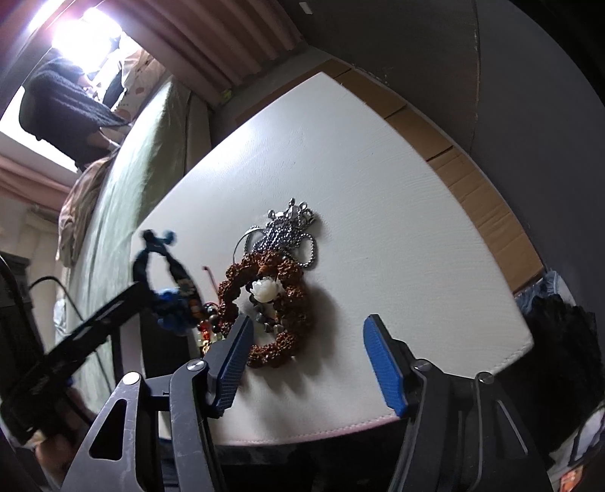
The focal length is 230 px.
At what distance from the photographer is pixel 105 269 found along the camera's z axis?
42.6 cm

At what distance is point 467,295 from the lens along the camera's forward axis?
11.7cm

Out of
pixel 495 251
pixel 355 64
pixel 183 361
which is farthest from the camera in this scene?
pixel 355 64

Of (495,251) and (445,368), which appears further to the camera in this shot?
(495,251)

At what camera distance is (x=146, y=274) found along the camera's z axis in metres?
0.135

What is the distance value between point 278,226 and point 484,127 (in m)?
0.581

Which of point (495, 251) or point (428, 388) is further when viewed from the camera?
point (495, 251)

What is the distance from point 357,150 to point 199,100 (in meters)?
1.496

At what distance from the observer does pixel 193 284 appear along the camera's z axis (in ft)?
0.497

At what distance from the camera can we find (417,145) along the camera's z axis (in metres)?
0.613

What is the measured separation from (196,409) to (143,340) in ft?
0.560

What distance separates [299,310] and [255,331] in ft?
0.174

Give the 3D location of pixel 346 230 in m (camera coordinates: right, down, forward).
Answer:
(0.030, -0.022, 0.169)

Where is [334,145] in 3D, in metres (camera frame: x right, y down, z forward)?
(0.026, -0.105, 0.194)

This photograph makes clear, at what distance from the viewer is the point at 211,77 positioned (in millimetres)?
1078

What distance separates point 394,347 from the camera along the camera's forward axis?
0.086 m

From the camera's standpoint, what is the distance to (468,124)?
43.5 cm

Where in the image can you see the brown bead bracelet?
[282,298]
